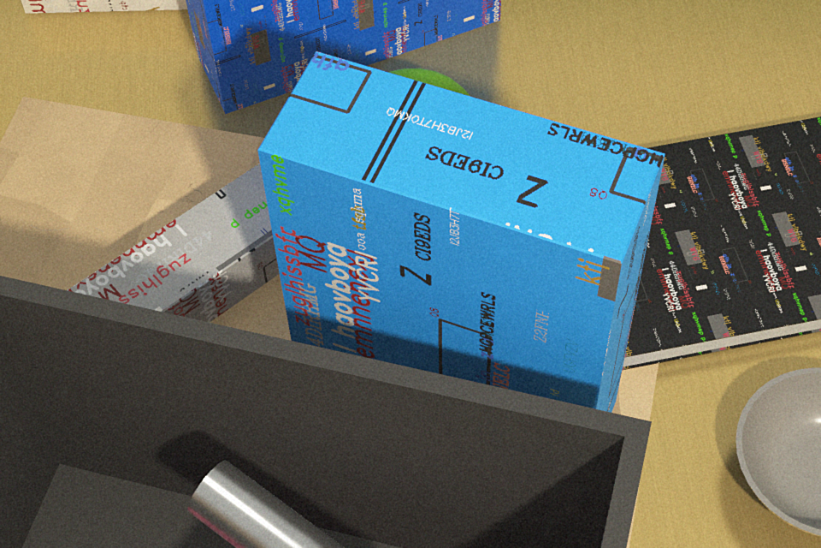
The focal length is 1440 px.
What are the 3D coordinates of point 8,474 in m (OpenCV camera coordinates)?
(-0.193, 0.096, 0.692)

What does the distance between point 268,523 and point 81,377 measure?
0.125 m

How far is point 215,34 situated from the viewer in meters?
0.831

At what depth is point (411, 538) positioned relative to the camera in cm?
70.9

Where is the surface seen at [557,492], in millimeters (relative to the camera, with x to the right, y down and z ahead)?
(64, 95, 625)

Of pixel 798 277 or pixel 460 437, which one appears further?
pixel 798 277

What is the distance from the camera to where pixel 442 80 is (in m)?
0.804

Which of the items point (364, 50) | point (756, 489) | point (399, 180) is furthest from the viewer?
point (364, 50)

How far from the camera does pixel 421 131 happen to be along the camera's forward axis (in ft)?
1.975

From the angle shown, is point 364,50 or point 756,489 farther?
point 364,50

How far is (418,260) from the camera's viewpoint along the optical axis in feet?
2.032

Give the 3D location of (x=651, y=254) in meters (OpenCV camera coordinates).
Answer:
(0.134, -0.011, 0.804)

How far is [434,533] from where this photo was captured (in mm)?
696

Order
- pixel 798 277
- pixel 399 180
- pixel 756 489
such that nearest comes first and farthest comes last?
1. pixel 399 180
2. pixel 756 489
3. pixel 798 277

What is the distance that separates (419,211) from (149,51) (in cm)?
38.9

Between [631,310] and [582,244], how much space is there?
0.121m

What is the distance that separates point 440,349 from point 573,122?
256 mm

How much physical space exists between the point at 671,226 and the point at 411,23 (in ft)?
0.691

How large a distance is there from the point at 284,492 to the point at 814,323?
0.996ft

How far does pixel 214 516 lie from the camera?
0.597m

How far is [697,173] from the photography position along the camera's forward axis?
0.835 metres

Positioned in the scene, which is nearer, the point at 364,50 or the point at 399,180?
the point at 399,180

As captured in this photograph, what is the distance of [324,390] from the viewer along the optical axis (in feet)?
1.983
